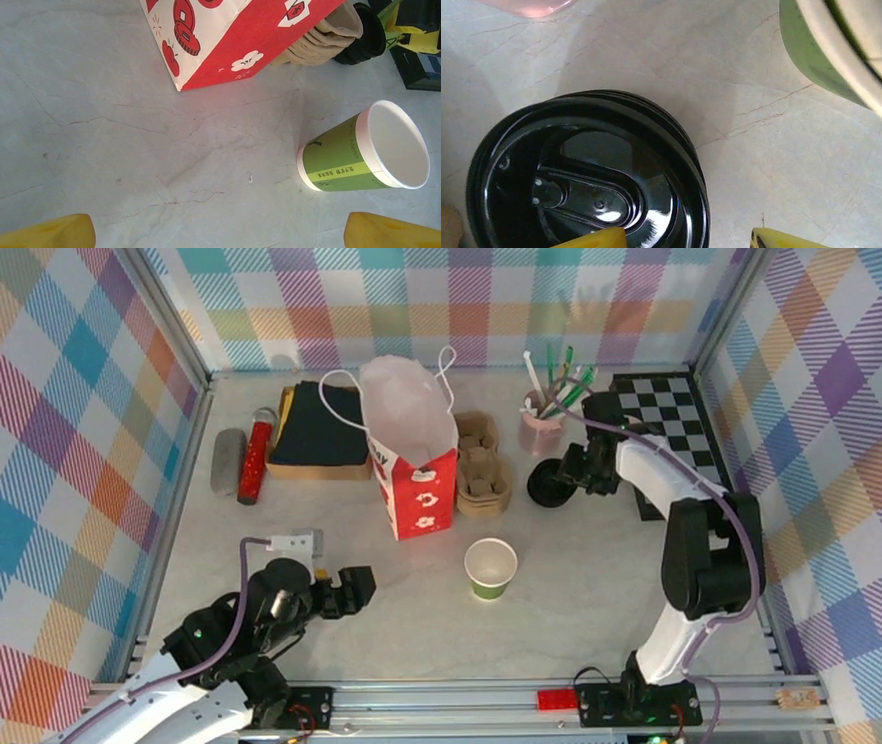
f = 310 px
Give the lateral move that would center the gripper on the lid at [588, 189].
Options: right 1.6 inches | left 1.6 inches
left 1.6 inches
Given the gripper's current pointing direction, how far ahead of the fingertips is the lid at [588, 189]?
Options: 1.3 inches | 0.3 inches | 0.6 inches
1.3 inches
